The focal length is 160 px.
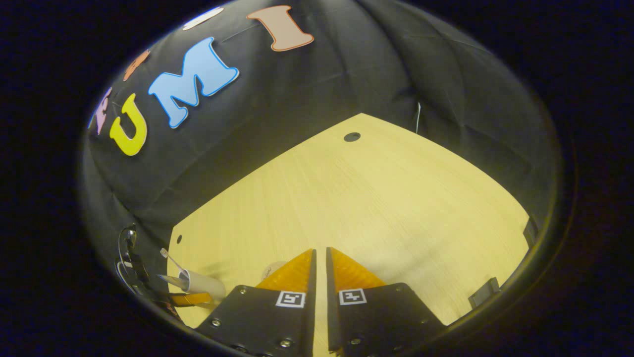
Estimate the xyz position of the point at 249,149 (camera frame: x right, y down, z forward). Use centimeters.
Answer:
(-25.7, -14.0, 55.8)

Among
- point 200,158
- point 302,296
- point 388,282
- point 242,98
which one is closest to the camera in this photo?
point 302,296

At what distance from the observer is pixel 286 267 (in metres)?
0.103

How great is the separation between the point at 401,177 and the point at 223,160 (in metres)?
0.608

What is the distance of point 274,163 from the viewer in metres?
0.586

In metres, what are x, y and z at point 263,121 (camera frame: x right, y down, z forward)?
(-0.191, -0.243, 0.503)

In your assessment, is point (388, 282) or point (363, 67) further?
point (363, 67)

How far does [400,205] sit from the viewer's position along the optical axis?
0.268 meters

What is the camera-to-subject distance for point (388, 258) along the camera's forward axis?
20.9 cm

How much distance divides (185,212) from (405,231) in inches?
37.30

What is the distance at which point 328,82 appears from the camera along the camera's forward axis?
46.8 cm

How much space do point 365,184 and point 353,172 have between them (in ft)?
0.179

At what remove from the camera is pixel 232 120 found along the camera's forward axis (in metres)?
0.458

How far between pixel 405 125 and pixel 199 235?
3.341 ft

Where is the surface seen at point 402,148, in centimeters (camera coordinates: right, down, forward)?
(22.6, -10.4, 37.3)

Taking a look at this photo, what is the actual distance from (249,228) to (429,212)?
0.417 meters

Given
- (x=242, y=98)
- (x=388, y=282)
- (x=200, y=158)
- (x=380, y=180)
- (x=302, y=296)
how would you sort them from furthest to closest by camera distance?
(x=200, y=158), (x=242, y=98), (x=380, y=180), (x=388, y=282), (x=302, y=296)

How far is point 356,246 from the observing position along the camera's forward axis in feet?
0.816

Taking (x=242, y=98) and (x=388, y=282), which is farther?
(x=242, y=98)

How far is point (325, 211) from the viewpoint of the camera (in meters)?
0.332

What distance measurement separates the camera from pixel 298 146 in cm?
60.7

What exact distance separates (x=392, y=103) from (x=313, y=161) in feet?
1.477
